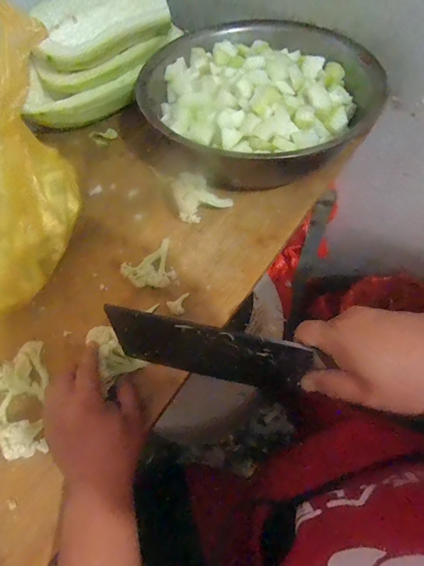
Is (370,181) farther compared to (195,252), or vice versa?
(370,181)

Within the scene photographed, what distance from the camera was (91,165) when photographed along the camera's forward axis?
23.74 inches

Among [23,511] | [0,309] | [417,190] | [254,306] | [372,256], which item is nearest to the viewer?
[23,511]

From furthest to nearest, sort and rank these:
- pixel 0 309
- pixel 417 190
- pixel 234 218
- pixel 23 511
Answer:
pixel 417 190 > pixel 234 218 > pixel 0 309 > pixel 23 511

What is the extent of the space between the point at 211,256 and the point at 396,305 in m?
0.704

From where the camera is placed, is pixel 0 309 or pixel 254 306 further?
pixel 254 306

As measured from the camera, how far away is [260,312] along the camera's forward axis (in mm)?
585

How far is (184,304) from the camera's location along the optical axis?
1.468 feet

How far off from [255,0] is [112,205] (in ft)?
1.543

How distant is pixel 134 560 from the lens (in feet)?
0.922

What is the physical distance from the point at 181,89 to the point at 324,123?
0.255 m

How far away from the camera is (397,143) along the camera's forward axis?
0.665m

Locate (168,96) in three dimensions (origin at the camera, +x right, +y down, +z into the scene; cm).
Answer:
(-7.8, -33.8, 59.0)

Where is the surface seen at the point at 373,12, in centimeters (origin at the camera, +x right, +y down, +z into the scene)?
(26.0, -43.3, 52.3)

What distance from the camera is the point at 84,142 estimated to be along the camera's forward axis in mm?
634

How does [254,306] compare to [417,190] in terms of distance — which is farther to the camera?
[417,190]

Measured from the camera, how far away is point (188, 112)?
0.535 meters

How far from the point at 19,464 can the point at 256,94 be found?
23.25 inches

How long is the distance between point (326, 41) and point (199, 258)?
19.31 inches

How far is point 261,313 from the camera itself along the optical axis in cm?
58.5

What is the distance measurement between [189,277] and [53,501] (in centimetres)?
30.2

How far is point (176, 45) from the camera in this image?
616 mm

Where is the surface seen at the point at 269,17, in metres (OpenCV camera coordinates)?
(0.109, -0.506, 0.622)
